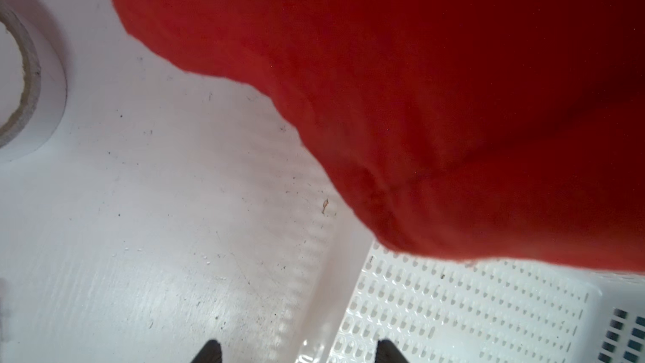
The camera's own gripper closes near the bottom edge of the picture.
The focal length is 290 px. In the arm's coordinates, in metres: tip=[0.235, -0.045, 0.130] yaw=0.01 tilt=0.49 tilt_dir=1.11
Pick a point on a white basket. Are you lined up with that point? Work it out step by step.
White basket: at (462, 326)
Where the gripper would land: (259, 264)
Offset right in the image ≈ 0.176 m
Offset up in the image ≈ -0.061 m
Image right, in the arm's axes = (cos(yaw), sin(yaw)) = (cos(0.01), sin(0.01)) = (1.000, 0.010)
Image up, in the arm's axes = (-sin(yaw), cos(yaw)) = (-0.010, 1.000)
Move = offset right · image right + offset up · image up = 0.176 · (1.000, 0.010) + (-0.061) · (-0.010, 1.000) = (0.177, -0.059) m
Goal = tip + move = (0.235, -0.045) + (0.177, -0.059) = (0.412, -0.104) m
Length of the move = √(0.177² + (-0.059)²) = 0.187 m
Lined up (within 0.02 m)? 0.187 ≥ 0.02, so no
